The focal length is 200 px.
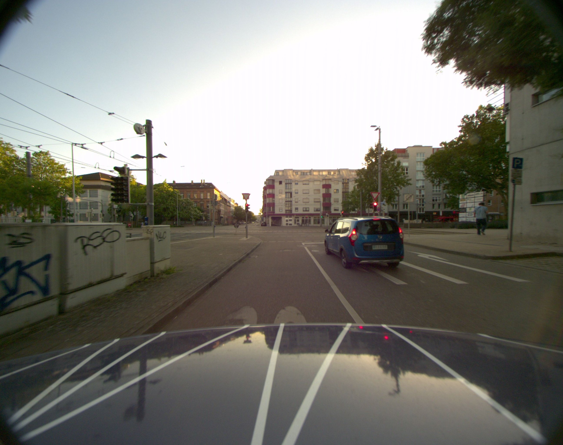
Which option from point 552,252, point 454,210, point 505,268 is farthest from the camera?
point 454,210

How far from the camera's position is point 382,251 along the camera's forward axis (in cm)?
547

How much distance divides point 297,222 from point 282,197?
900 centimetres

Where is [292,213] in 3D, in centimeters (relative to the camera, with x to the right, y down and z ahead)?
(290, -350, 6047)

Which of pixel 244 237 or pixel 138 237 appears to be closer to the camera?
pixel 138 237

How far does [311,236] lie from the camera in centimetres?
2165

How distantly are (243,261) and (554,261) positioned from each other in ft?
36.2

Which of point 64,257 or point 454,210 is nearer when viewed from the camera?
point 64,257

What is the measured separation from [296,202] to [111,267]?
5843 centimetres

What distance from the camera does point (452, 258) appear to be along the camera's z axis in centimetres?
832

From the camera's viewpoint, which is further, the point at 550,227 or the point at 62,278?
the point at 550,227

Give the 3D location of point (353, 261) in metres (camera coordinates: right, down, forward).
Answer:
(2.05, 1.08, 5.76)

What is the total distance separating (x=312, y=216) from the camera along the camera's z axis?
61298 millimetres

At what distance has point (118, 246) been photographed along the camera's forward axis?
4.06m

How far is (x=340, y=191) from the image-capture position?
61.0m

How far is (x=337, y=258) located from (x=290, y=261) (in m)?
2.20

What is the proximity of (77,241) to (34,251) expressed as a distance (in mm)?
577

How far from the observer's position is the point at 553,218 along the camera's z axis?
8.00 m

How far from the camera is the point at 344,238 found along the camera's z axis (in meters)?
6.31

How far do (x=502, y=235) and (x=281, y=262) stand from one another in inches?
553

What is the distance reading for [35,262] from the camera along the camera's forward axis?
2.71 m

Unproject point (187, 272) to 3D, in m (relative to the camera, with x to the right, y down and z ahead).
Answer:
(-3.10, 1.54, 6.41)

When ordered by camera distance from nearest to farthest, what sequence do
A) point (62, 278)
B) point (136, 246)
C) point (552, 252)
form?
point (62, 278) → point (136, 246) → point (552, 252)
